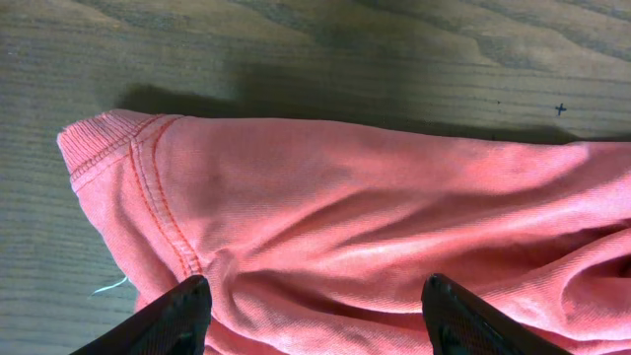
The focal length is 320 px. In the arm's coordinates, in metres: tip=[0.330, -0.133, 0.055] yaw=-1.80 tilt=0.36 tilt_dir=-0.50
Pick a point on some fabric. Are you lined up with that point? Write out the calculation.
Fabric: at (316, 211)
Going straight down, the gripper lands at: (304, 240)
Offset right in the picture: about 0.005 m
Offset up in the picture: about 0.013 m
Picture right, in the arm's axes = (cos(yaw), sin(yaw)) = (cos(-1.80), sin(-1.80)) = (-0.227, -0.974)
Picture up, in the arm's axes = (-sin(yaw), cos(yaw)) = (0.974, -0.227)
Move = offset right * picture right + offset up * picture up = 0.005 * (-0.227, -0.974) + 0.013 * (0.974, -0.227) = (0.012, -0.008) m
New position = tip + move = (0.330, -0.133) + (0.012, -0.008) = (0.342, -0.141) m
Distance to move = sqrt(0.012^2 + (-0.008)^2) = 0.014 m
Lined up (within 0.02 m)? 0.014 < 0.02, so yes
